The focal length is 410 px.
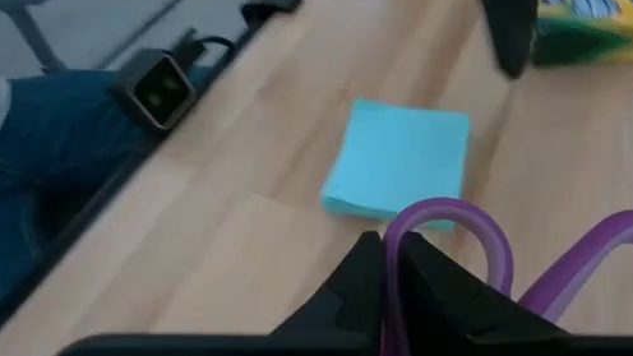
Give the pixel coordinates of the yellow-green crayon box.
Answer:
[622, 10]

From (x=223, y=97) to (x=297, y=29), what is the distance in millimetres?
96

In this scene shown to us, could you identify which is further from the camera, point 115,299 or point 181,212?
point 181,212

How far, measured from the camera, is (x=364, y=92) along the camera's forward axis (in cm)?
30.8

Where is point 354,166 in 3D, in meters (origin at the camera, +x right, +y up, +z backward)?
(0.023, 0.007, -0.251)

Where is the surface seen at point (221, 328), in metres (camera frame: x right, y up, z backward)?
(-0.050, -0.081, -0.226)

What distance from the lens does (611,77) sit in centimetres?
26.0

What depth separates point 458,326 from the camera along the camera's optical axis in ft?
0.198

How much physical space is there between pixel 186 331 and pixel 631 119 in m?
0.289

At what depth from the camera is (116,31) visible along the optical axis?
2.102m

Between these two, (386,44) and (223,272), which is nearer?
(223,272)

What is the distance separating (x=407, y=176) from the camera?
238 millimetres

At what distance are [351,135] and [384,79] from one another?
7.3 centimetres

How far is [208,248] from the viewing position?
0.259 m

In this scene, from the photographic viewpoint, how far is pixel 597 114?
24.6cm

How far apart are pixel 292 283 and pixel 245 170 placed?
3.69 inches

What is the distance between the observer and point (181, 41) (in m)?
0.333

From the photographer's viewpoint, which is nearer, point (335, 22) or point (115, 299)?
point (115, 299)
